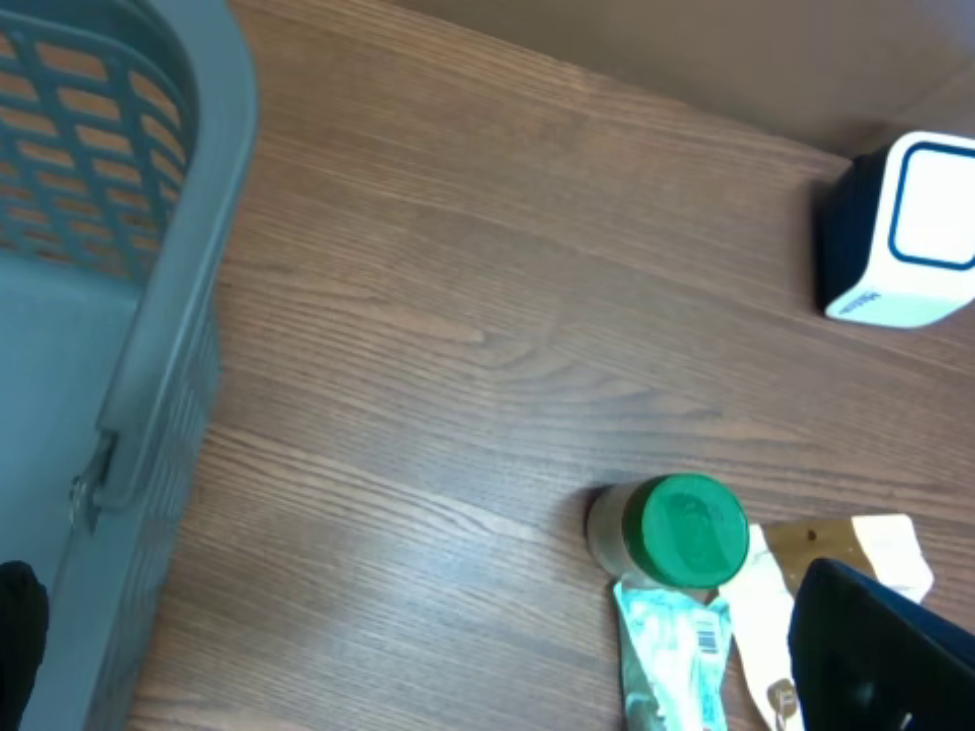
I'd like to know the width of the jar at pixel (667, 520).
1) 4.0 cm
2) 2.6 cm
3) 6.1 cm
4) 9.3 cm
3) 6.1 cm

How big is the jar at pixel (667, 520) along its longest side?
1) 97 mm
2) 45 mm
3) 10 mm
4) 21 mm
1) 97 mm

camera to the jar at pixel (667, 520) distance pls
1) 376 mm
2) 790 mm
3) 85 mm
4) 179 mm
1) 376 mm

